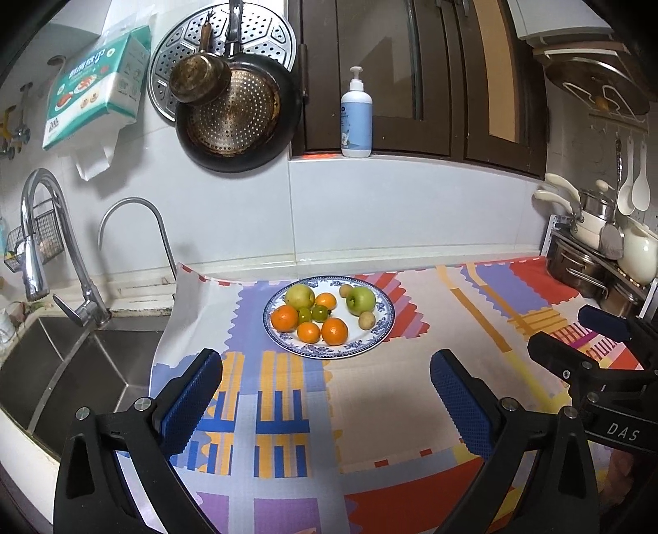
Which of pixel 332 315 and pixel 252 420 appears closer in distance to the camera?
pixel 252 420

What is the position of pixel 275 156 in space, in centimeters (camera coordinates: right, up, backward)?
(-8.7, 21.2, -39.3)

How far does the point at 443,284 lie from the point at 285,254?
0.335 metres

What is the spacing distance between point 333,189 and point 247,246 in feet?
0.651

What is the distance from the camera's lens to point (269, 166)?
408 mm

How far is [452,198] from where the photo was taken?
1.541 feet

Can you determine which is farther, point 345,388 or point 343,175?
point 343,175

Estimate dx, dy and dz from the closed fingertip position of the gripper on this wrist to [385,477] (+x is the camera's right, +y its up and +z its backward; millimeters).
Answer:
(59, -159, -55)

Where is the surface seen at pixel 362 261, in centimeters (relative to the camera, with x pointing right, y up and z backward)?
(7.3, 3.6, -50.7)

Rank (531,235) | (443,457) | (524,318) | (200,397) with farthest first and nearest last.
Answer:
(531,235), (524,318), (443,457), (200,397)

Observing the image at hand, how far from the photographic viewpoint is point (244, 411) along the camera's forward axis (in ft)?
0.850

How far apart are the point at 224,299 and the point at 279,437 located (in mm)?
306

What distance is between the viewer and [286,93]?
316 mm

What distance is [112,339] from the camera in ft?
1.229

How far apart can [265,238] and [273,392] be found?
0.968ft

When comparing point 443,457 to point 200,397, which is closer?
point 200,397

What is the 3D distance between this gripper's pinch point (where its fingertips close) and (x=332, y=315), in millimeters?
289

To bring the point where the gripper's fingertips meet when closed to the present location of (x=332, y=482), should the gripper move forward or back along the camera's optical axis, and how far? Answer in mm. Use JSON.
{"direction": "forward", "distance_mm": 55}

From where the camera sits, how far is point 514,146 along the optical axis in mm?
467

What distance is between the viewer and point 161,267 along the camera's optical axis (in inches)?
18.71

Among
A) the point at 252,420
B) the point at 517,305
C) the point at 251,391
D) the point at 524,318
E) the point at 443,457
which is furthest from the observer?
the point at 517,305

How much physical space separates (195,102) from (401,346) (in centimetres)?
49.5

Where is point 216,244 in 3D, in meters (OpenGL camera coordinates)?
(-0.217, 0.069, -0.469)

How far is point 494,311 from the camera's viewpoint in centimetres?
40.0

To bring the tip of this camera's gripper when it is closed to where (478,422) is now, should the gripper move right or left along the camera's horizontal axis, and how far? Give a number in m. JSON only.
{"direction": "right", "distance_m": 0.049}

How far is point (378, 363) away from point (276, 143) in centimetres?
37.2

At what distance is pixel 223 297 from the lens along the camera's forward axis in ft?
1.534
